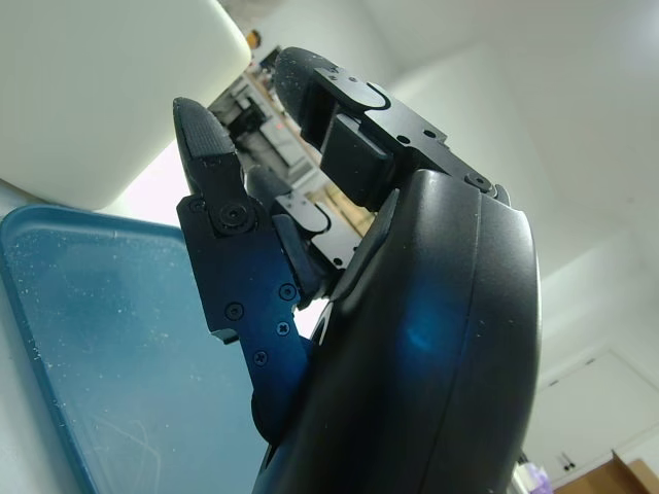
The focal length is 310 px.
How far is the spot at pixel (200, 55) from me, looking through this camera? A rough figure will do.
19 cm
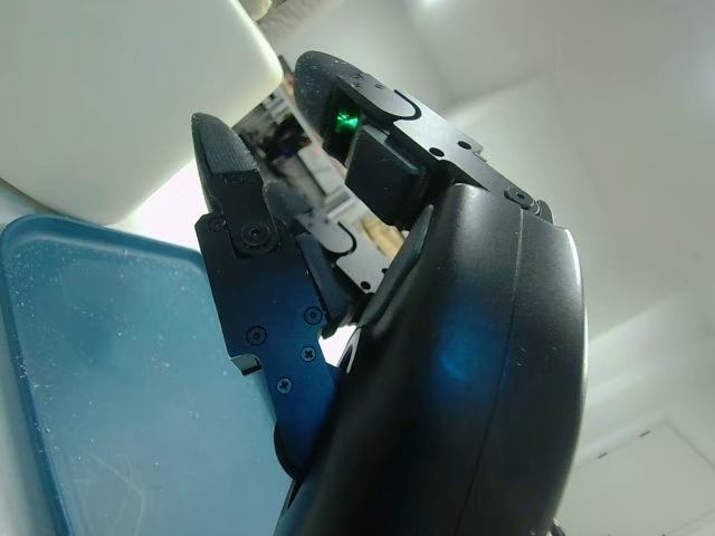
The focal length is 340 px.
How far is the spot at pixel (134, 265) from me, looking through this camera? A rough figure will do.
24 cm
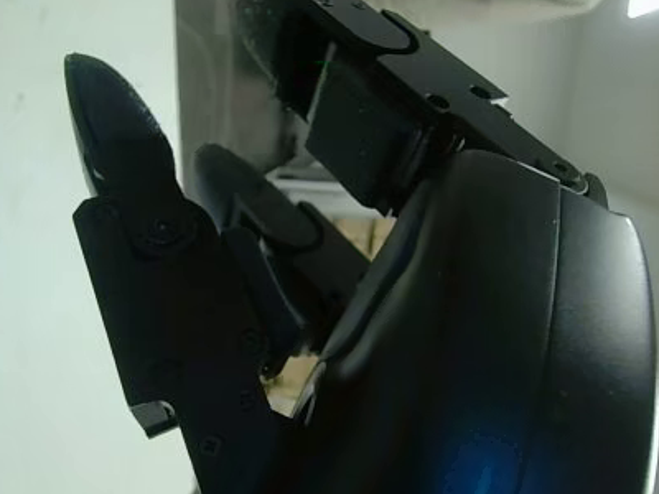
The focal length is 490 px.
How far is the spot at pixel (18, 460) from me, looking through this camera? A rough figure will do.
36 cm
